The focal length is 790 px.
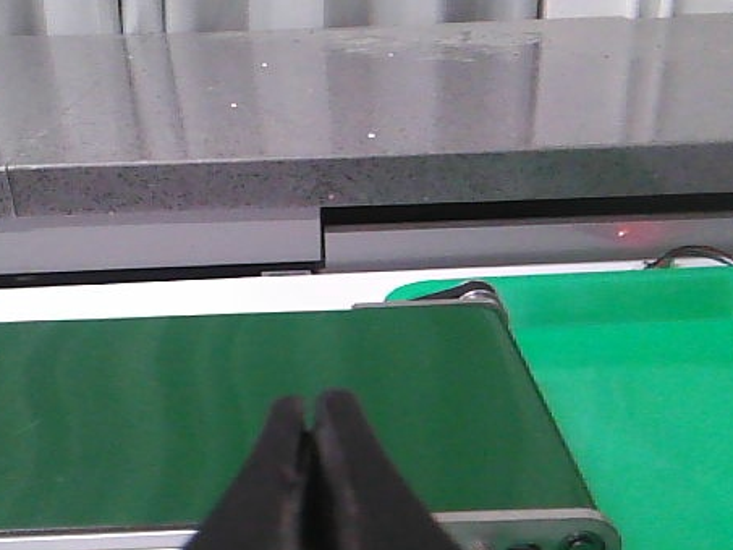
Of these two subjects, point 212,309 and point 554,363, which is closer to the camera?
point 554,363

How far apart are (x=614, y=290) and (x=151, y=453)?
331 mm

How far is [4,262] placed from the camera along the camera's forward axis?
583 mm

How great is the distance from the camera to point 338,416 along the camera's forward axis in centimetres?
10.4

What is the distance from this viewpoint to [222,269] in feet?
1.991

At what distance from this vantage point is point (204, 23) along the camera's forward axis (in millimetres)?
1113

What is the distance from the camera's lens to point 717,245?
634mm

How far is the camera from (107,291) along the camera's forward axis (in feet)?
1.919

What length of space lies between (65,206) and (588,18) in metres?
0.853

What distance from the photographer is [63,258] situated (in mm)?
586

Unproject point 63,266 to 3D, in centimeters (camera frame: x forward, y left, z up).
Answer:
(58.9, 22.8, 0.7)

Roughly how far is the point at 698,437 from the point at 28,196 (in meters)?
0.450

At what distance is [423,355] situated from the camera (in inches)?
14.72

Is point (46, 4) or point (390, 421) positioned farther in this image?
point (46, 4)

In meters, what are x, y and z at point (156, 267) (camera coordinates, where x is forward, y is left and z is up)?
(0.598, 0.160, 0.005)

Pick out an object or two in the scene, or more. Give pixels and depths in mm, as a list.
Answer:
- green tray (704, 403): 460 mm

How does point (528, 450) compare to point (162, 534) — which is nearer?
point (162, 534)

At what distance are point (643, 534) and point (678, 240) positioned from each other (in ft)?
1.045
